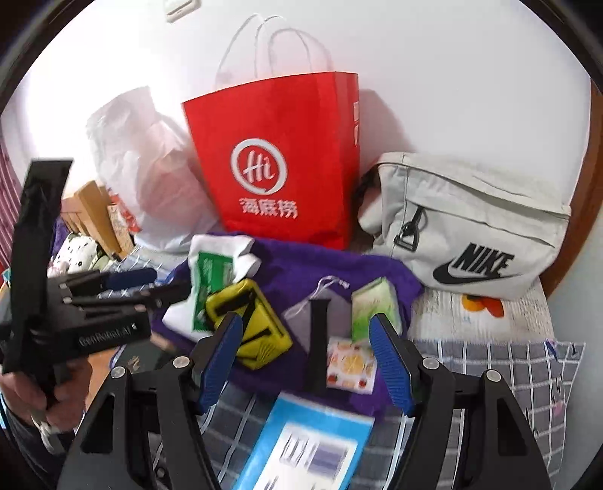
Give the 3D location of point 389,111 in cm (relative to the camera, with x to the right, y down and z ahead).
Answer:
(12.8, -22.4, 29.0)

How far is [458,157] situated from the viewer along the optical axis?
0.975ft

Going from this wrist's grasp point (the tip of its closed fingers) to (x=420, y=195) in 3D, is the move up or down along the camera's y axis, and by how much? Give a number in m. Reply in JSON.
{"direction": "up", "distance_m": 0.112}

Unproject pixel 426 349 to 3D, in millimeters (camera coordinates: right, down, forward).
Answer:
(149, 115, 244)

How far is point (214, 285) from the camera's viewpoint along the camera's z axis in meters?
0.291

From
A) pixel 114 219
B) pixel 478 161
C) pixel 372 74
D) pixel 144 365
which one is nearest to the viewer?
pixel 144 365

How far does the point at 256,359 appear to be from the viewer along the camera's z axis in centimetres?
24.2

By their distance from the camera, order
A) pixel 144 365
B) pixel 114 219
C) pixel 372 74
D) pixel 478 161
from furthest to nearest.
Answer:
1. pixel 114 219
2. pixel 478 161
3. pixel 372 74
4. pixel 144 365

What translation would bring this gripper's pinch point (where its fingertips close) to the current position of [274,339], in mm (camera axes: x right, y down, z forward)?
(-38, 59, 128)

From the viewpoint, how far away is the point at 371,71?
25.2cm

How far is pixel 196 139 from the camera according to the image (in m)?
0.289

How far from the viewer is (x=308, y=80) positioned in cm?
19.8

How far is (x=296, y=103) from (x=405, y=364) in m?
0.261

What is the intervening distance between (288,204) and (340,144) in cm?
11.3

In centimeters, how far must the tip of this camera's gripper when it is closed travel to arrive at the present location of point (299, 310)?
17.5

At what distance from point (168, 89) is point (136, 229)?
0.309 metres

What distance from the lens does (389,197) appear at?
28.4 centimetres

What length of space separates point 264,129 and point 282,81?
0.216 feet

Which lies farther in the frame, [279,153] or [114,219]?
[114,219]

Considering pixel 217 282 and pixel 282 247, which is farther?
pixel 282 247

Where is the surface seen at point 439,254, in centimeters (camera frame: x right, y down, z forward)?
(17.2, -0.3, 26.6)

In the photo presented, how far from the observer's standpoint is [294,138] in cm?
25.0

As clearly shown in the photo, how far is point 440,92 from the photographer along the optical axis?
23.8cm

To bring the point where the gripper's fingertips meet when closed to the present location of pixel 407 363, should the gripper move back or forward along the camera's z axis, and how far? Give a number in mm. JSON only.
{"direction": "back", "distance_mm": 55}

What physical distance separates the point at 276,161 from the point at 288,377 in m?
0.262

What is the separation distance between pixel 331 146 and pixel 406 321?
0.225 m

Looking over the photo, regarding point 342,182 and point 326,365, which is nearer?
point 326,365
